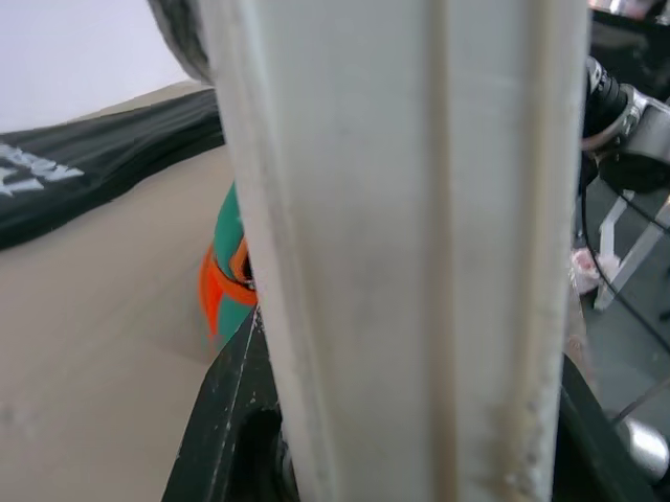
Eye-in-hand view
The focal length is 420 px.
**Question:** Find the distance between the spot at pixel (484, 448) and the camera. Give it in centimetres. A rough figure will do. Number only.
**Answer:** 7

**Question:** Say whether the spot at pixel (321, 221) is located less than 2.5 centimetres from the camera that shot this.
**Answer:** No

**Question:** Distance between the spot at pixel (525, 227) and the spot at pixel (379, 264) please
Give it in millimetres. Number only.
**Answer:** 22

